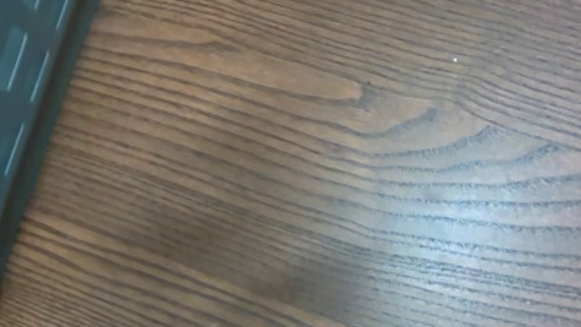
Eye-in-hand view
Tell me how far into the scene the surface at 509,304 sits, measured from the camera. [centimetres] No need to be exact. 24 cm
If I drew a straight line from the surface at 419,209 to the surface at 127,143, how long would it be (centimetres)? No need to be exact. 16 cm
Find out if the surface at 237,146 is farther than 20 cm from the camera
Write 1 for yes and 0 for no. 1
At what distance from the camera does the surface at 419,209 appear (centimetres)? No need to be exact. 25 cm
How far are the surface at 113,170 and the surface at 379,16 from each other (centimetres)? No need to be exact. 17 cm
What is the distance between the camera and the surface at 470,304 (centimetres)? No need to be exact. 24 cm
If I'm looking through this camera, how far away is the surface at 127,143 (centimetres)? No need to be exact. 26 cm
